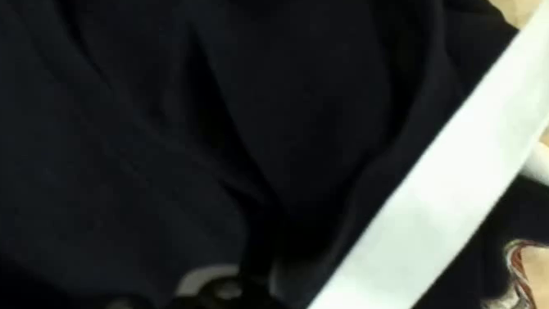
**What's the distance to the spot at pixel [355, 165] from the camera position? Tell me briefly.**
The spot at pixel [355, 165] sits about 16.7 cm away.

**Along the viewing direction, how far away is the pale strap at pixel [498, 120]? Tell me briefly.**
Depth: 15.8 cm.

**How far is the spot at pixel [360, 172] from the spot at pixel [454, 142]? Tell me briefly.**
2.7 cm or so.

**How far is the pale strap at pixel [498, 120] from the spot at pixel [56, 196]? Tell me briefly.**
13.9 cm

